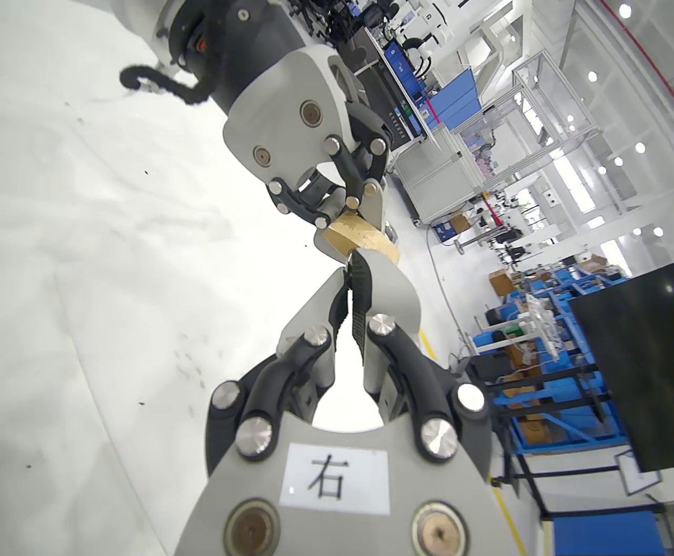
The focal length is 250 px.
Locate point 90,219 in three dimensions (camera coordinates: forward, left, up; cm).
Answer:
(22.3, 24.4, 4.7)

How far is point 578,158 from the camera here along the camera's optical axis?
4.99 meters

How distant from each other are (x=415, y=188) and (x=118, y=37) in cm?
309.2

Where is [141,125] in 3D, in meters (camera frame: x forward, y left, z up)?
(0.298, 0.257, 0.182)

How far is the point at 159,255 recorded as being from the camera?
0.26 metres

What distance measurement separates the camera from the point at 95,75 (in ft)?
0.90

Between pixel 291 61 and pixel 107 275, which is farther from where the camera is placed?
pixel 107 275

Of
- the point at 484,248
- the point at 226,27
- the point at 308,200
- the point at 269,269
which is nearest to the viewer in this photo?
the point at 226,27

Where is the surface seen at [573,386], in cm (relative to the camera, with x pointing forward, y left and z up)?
(185.9, -179.9, -92.9)

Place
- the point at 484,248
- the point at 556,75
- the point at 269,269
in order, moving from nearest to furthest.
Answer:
the point at 269,269 < the point at 556,75 < the point at 484,248

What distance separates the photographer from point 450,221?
3.41 m

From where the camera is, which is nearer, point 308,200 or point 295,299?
point 308,200

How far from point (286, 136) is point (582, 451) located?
135.67 inches

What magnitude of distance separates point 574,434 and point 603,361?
1218mm

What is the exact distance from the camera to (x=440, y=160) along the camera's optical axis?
2826 millimetres

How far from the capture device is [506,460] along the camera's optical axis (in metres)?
2.01

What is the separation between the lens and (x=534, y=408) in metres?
1.87

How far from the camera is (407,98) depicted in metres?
2.37

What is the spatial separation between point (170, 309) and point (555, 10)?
7.29 meters

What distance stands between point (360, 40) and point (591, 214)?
18.515 feet

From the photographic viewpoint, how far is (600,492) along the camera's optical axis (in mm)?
1872

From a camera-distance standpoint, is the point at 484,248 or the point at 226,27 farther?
the point at 484,248

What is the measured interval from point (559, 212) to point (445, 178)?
425.4cm
